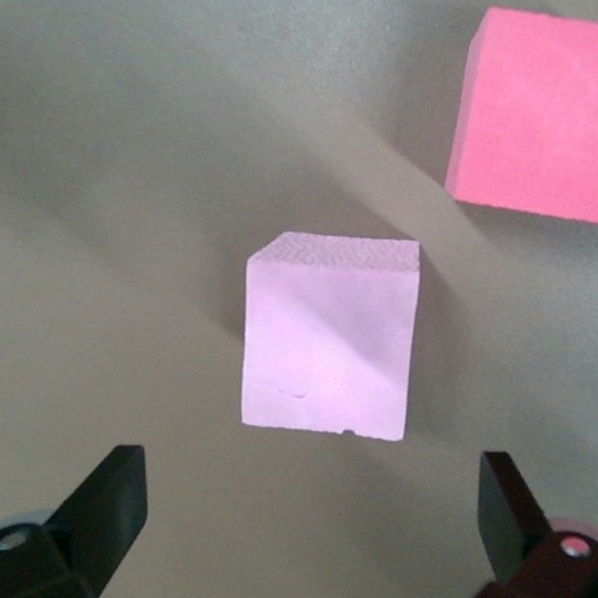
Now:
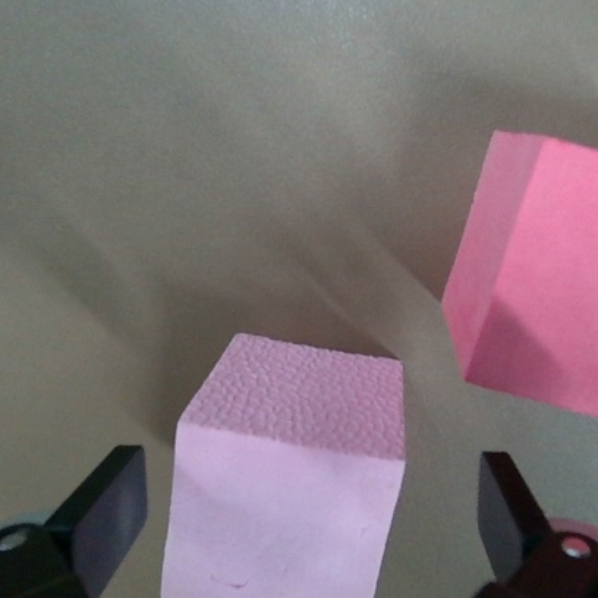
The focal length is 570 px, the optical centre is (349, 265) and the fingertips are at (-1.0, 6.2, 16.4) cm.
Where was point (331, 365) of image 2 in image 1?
[361, 243]
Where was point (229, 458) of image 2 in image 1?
[287, 285]
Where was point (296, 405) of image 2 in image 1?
[335, 255]
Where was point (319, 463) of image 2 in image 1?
[354, 282]
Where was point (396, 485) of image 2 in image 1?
[414, 294]
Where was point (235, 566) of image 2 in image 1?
[297, 379]
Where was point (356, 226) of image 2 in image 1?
[372, 139]
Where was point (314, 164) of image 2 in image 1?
[334, 92]
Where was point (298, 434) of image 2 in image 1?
[337, 264]
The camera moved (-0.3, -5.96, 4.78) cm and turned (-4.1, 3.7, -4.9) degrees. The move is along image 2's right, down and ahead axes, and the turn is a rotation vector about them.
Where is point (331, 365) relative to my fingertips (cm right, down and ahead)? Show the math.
In image 1: (361, 243)
Lens distortion: small
Without the rotation = (361, 243) rotated by (4.1, -3.7, 4.9) degrees = (328, 202)
Disparity in y = 202 − 365 = -163 px
Pixels from centre = 202 − 265 = -63 px
Depth = (focal length × move down − pixels from centre × move ahead) ÷ disparity = (570 × (-5.96) − (-63) × 4.78) ÷ (-163) = (-3397.2 − (-301.14)) ÷ (-163) = -3096.06 ÷ (-163) = 19.0 cm
Right of the camera = (x − centre x) × depth ÷ focal length = (331 − 349) × 19.0 ÷ 570 = -0.6 cm
Down from the camera = (y − centre y) × depth ÷ focal length = (365 − 265) × 19.0 ÷ 570 = 3.3 cm
Offset = (right, down, depth) − fingertips = (-0.6, 3.3, 19.0) − (-1.0, 6.2, 16.4) = (0.4, -2.9, 2.6) cm
Would the fingertips close on that exact spot? no
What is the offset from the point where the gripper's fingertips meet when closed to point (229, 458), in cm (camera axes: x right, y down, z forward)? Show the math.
In image 1: (287, 285)
Lens distortion: small
Without the rotation = (287, 285) rotated by (4.1, -3.7, 4.9) degrees = (250, 237)
Disparity in y = 237 − 458 = -221 px
Pixels from centre = 237 − 265 = -28 px
Depth = (focal length × move down − pixels from centre × move ahead) ÷ disparity = (570 × (-5.96) − (-28) × 4.78) ÷ (-221) = (-3397.2 − (-133.84)) ÷ (-221) = -3263.36 ÷ (-221) = 14.8 cm
Right of the camera = (x − centre x) × depth ÷ focal length = (229 − 349) × 14.8 ÷ 570 = -3.1 cm
Down from the camera = (y − centre y) × depth ÷ focal length = (458 − 265) × 14.8 ÷ 570 = 5.0 cm
Offset = (right, down, depth) − fingertips = (-3.1, 5.0, 14.8) − (-1.0, 6.2, 16.4) = (-2.1, -1.2, -1.6) cm
Would the fingertips close on that exact spot? maybe
